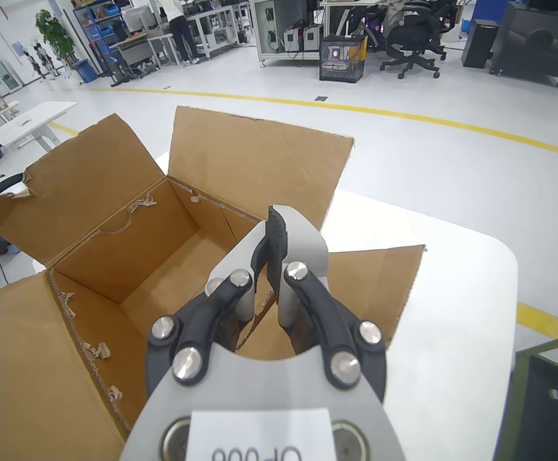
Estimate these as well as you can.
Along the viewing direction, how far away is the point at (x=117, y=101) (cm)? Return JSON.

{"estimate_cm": 343.2}

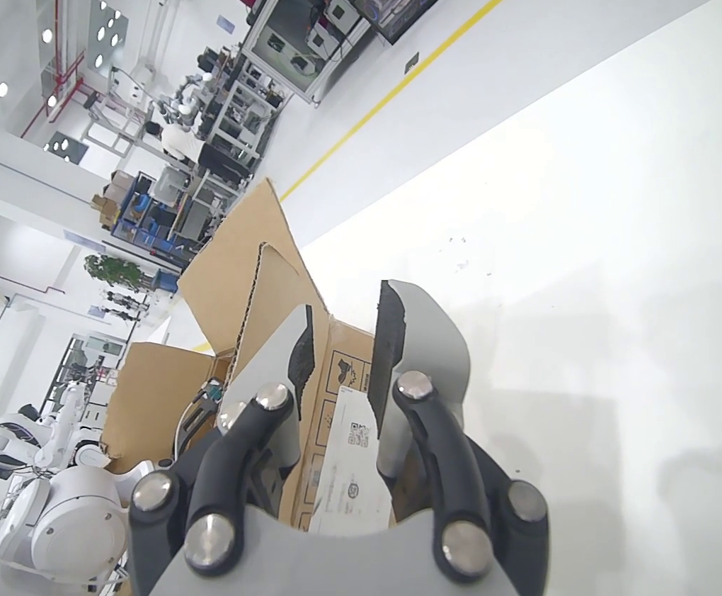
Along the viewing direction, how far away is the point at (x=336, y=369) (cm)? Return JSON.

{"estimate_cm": 26.6}

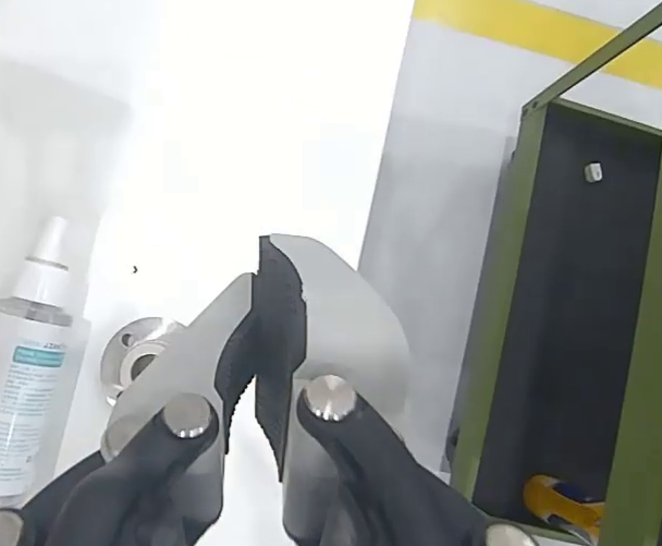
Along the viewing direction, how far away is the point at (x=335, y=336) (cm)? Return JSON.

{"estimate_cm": 10.0}

